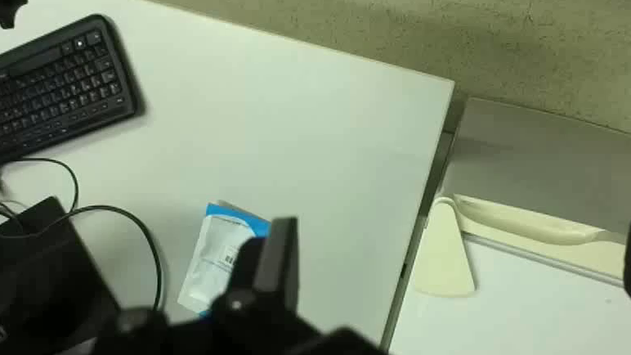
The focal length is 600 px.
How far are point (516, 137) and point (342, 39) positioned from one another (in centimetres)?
63.7

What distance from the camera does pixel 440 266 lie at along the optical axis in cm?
68.5

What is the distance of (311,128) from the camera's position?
83.8cm

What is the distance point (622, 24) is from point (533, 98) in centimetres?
26.1

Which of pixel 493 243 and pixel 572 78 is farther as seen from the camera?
pixel 572 78

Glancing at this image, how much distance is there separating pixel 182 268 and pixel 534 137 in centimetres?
69.4

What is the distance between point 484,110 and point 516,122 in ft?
0.303

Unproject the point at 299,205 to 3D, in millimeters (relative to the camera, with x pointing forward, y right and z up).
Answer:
(874, -22, -41)

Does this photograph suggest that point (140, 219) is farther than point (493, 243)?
Yes

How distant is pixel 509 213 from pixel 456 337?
168 millimetres

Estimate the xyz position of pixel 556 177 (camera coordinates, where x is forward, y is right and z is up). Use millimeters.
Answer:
(839, 345, -1)

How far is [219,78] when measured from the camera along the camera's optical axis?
86.3 cm

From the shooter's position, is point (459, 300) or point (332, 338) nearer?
point (332, 338)

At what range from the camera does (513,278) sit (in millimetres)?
672

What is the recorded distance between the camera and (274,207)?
2.910 feet

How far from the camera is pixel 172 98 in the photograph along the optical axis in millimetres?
894

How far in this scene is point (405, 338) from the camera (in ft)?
2.409

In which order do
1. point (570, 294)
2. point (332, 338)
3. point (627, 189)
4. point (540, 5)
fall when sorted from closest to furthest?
point (332, 338), point (570, 294), point (627, 189), point (540, 5)

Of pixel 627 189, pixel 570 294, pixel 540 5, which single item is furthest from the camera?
pixel 540 5

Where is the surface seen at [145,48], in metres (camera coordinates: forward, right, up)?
(0.888, -0.246, 0.187)

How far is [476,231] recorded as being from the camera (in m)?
0.664

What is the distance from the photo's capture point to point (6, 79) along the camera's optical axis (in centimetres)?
96.8

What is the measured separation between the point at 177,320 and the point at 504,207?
58.5cm
